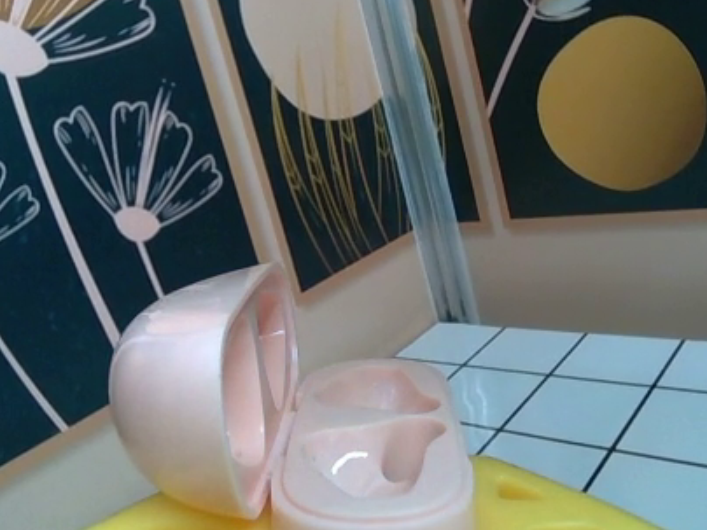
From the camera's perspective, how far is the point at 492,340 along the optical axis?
2.585ft

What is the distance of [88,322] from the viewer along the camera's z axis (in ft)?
1.897

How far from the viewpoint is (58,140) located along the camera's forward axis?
1.837 ft

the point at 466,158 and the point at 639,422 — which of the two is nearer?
the point at 639,422

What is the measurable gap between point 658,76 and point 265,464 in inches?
27.74

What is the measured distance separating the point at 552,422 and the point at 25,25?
54.0 cm

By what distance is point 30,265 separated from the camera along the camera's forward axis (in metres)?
0.545

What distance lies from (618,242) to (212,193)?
44.2cm

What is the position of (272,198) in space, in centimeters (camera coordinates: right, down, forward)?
(-8.5, -7.0, 72.4)

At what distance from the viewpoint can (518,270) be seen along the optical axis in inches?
33.77

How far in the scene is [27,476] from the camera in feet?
1.778

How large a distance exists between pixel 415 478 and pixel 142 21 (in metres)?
0.622

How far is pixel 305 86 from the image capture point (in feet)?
2.486

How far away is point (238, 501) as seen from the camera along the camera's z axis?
0.067 metres

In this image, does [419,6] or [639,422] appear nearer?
[639,422]

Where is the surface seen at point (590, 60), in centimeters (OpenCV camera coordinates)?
(24.7, -21.4, 70.8)

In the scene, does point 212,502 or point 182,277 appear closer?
point 212,502

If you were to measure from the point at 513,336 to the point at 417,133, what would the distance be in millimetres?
276

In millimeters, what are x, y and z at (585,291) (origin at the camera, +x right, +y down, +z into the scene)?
(272, 30, 807)

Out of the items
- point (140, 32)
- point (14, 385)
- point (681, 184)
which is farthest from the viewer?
point (681, 184)

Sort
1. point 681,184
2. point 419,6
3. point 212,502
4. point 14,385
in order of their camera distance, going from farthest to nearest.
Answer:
point 419,6
point 681,184
point 14,385
point 212,502

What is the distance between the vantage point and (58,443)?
0.560 meters

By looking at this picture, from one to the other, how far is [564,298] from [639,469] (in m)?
0.341
